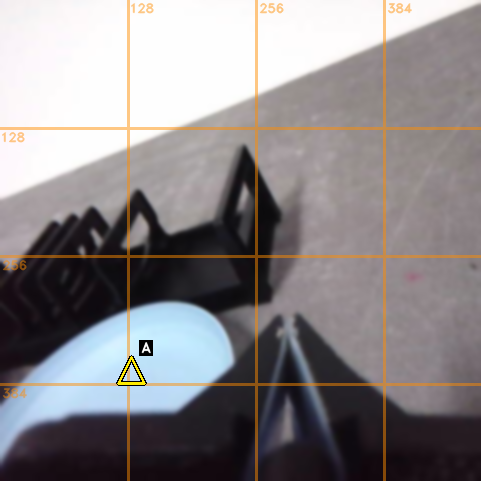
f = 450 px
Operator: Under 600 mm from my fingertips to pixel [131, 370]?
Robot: yes
